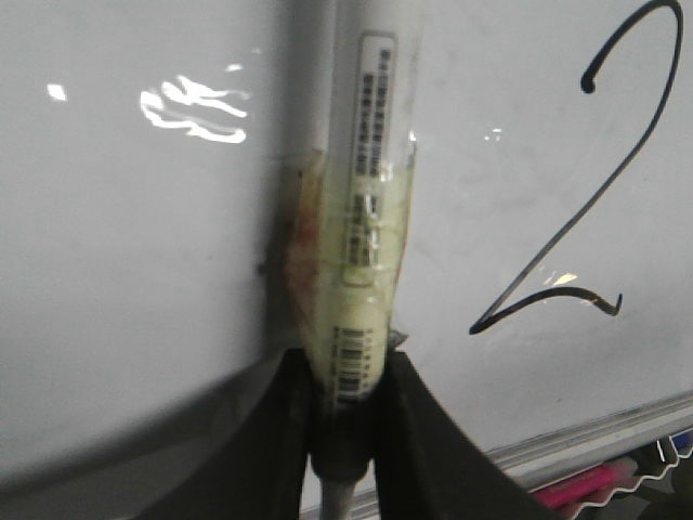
Of the spot at x=640, y=354 and the spot at x=415, y=246, which lies nearer to the camera?
Answer:
The nearer one is the spot at x=415, y=246.
Find a marker and give the pixel.
Answer:
x=364, y=217
The spot at x=104, y=126 is how far from the camera?
Answer:
It's about 4 inches away.
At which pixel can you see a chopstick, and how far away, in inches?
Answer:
I'd need a view that shows the chopstick, and this one doesn't.
